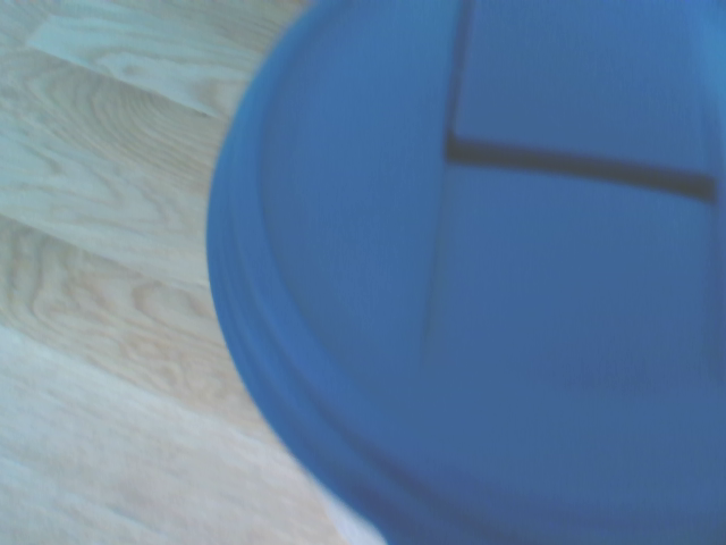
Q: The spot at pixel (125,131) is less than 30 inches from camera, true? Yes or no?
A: Yes
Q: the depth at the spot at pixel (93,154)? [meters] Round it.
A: It's roughly 0.36 meters from the lens.
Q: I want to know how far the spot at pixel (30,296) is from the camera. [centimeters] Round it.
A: It's 33 centimeters away.
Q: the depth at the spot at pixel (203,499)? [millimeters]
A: About 290 millimeters from the camera.
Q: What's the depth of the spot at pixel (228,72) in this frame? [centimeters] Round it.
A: About 39 centimeters from the camera.
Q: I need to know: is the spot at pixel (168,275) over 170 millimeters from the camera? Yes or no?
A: Yes
